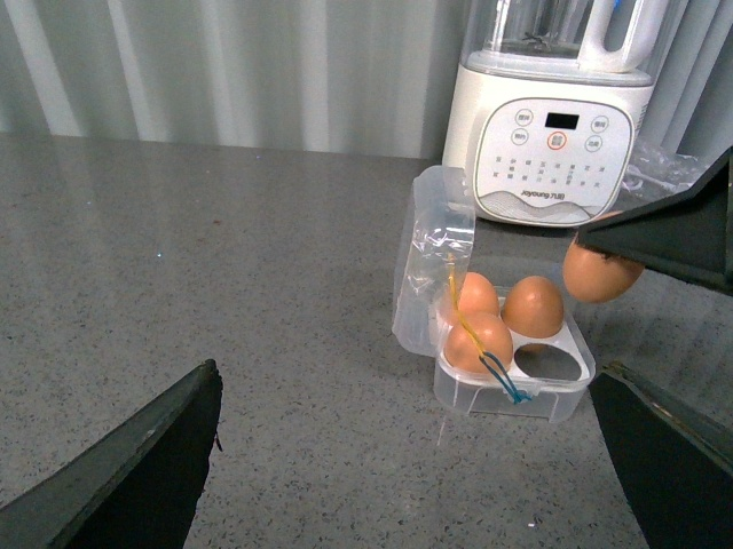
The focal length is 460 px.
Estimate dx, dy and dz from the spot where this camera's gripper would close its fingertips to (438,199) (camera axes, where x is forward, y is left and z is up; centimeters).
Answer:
(14.7, -3.0, 6.6)

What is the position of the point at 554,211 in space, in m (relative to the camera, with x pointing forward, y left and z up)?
(0.505, -0.209, 0.079)

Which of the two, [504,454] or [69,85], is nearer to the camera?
[504,454]

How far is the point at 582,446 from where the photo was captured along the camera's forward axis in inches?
10.99

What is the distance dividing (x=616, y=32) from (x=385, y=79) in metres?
0.333

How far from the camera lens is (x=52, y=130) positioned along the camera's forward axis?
2.528 feet

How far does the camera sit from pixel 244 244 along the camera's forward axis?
1.562 ft

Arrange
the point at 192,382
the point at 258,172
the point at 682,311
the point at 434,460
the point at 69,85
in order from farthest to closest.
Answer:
1. the point at 69,85
2. the point at 258,172
3. the point at 682,311
4. the point at 434,460
5. the point at 192,382

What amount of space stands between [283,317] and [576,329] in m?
0.222

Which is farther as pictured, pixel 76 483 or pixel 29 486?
pixel 29 486

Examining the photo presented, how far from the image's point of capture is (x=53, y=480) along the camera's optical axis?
0.213 feet

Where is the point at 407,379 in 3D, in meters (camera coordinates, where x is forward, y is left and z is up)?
(0.319, -0.029, -0.068)

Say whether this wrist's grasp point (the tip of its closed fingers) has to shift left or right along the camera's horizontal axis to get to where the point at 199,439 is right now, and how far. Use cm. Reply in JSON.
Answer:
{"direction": "left", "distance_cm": 4.1}

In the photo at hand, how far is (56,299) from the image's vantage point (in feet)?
1.242

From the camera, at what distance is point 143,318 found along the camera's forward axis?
363 mm

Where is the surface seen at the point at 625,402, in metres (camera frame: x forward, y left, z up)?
(0.089, -0.051, -0.024)

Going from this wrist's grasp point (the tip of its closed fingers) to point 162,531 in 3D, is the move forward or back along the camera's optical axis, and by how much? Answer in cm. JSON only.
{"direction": "back", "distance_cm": 2.5}

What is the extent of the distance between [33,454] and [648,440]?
30.2cm

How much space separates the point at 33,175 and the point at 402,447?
633mm

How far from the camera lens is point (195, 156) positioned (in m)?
0.716

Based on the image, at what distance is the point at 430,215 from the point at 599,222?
88 millimetres

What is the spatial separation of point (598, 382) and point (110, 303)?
38.3 centimetres

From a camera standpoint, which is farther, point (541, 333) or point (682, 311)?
point (682, 311)

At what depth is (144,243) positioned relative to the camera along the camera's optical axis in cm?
46.8

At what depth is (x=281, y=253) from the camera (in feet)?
1.519

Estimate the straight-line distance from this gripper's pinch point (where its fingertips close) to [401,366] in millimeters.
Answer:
231

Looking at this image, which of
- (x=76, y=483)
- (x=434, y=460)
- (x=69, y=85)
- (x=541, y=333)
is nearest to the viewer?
(x=76, y=483)
